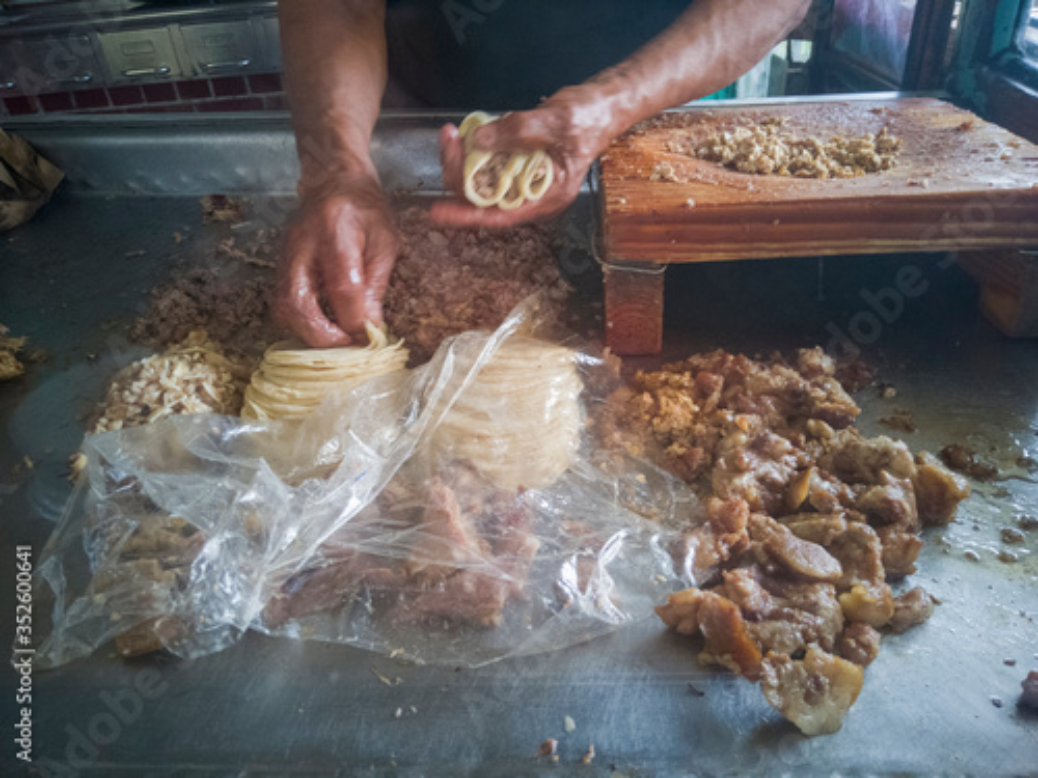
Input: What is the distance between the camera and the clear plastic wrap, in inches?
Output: 25.4 inches.
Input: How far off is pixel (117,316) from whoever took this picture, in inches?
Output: 36.0 inches.
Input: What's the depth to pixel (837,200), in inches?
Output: 28.3 inches.
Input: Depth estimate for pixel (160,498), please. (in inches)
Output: 25.4 inches.
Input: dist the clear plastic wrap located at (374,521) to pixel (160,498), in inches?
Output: 5.7 inches.
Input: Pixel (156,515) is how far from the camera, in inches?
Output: 25.7 inches.
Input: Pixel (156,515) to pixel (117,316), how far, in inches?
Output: 13.1 inches.
